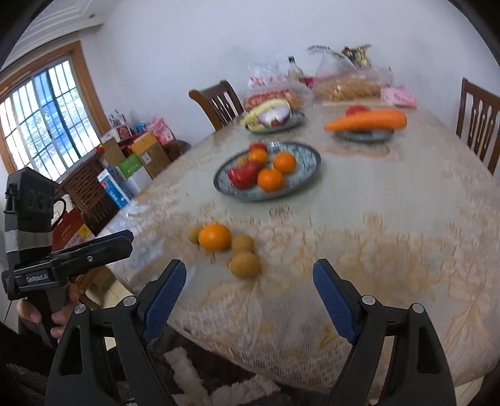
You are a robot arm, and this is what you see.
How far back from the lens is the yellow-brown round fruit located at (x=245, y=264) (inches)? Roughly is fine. Approx. 7 inches
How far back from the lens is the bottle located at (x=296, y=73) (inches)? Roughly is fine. Approx. 29 inches
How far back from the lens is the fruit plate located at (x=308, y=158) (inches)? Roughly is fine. Approx. 12 inches
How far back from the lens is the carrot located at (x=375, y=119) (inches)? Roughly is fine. Approx. 11 inches
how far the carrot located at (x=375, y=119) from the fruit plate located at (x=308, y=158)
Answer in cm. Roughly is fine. Approx. 17 centimeters
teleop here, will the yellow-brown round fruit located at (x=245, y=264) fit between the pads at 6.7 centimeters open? Yes
